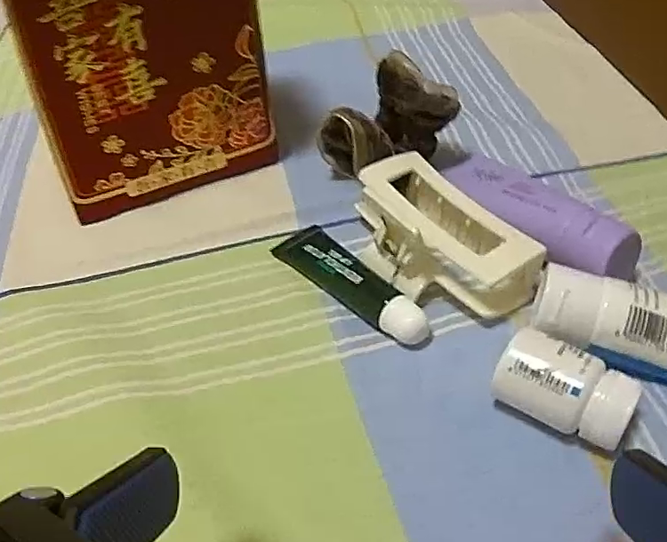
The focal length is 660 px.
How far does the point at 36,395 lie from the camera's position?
243 mm

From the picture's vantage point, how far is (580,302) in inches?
8.69

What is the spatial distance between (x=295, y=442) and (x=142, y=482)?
0.359ft

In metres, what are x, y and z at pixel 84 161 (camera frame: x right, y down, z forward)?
(-0.116, -0.051, 0.289)

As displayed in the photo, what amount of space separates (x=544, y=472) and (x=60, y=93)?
0.798 ft

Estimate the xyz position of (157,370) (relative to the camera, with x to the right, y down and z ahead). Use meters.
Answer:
(-0.068, 0.038, 0.249)

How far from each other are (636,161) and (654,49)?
0.261ft

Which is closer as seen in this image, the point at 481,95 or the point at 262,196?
the point at 262,196

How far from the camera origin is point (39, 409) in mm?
239

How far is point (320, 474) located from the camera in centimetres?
21.3

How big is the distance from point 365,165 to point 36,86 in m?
0.149

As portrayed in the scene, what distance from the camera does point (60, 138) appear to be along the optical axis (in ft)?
0.908

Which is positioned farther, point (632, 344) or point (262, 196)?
point (262, 196)

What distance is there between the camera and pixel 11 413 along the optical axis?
238mm

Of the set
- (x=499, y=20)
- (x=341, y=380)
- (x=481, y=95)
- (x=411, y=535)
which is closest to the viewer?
(x=411, y=535)

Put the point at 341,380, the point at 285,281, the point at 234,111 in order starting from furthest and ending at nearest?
1. the point at 234,111
2. the point at 285,281
3. the point at 341,380

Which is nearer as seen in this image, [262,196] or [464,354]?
[464,354]

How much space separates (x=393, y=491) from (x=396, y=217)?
10.6 cm

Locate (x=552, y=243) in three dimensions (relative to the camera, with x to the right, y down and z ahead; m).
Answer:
(0.086, -0.012, 0.253)

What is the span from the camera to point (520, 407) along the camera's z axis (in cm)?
21.1

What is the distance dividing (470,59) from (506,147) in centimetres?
9.5

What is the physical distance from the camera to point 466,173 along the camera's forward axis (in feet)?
1.006

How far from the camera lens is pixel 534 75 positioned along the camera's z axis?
381 mm
